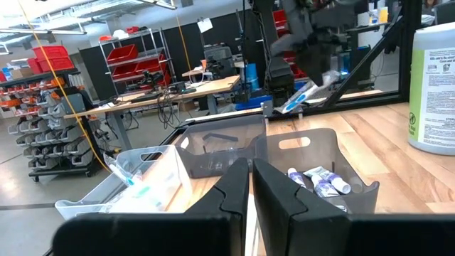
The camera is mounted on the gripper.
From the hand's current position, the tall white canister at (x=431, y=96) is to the right.
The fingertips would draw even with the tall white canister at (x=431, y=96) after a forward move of 11 in.
